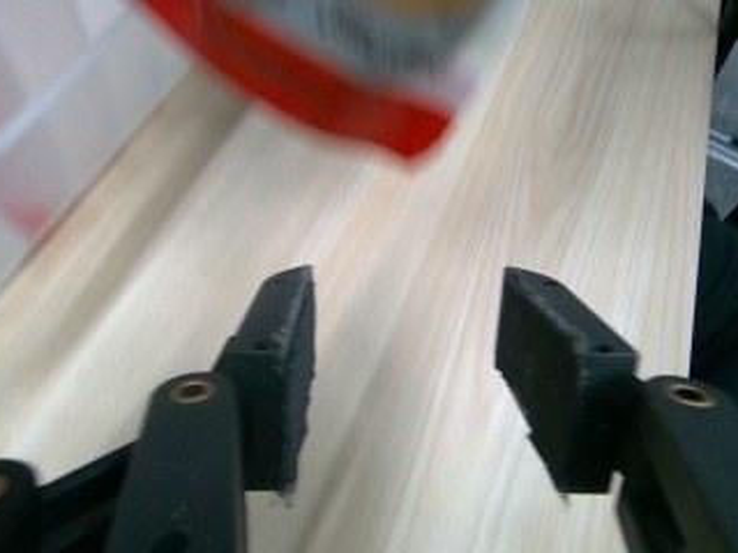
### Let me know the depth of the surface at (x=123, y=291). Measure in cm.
Around 15.7 centimetres

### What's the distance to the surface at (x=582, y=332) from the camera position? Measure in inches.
Around 3.0 inches

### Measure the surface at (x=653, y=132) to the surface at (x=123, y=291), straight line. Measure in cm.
Around 24.1 centimetres

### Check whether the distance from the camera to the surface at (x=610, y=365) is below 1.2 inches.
No

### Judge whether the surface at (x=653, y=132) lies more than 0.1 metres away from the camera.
Yes

